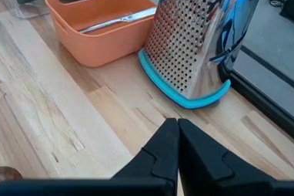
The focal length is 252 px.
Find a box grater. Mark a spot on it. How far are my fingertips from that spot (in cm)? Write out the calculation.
Where the fingertips would meet: pixel (178, 128), depth ≈ 10.9 cm
Box grater: pixel (211, 31), depth ≈ 31.0 cm
Forward = object depth - fingertip depth = 31.0 - 10.9 = 20.1 cm
Right of the fingertips ≈ 6.0 cm
Down from the fingertips ≈ -8.6 cm
Total distance = √(forward² + right² + down²) = √(20.1² + 6.0² + (-8.6)²) = 22.7 cm
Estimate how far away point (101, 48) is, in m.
0.389
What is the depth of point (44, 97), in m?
0.372
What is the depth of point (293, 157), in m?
0.375
